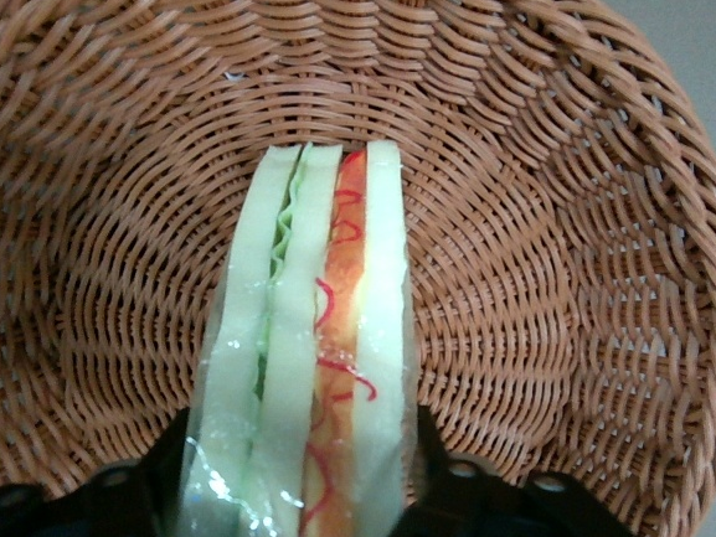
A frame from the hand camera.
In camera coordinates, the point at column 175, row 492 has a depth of 125 millimetres.
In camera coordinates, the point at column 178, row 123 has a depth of 184 millimetres.
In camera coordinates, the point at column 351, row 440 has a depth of 108 millimetres.
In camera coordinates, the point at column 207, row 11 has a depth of 155 millimetres.
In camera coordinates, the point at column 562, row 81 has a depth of 149 millimetres.
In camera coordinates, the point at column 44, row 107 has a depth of 158 millimetres.
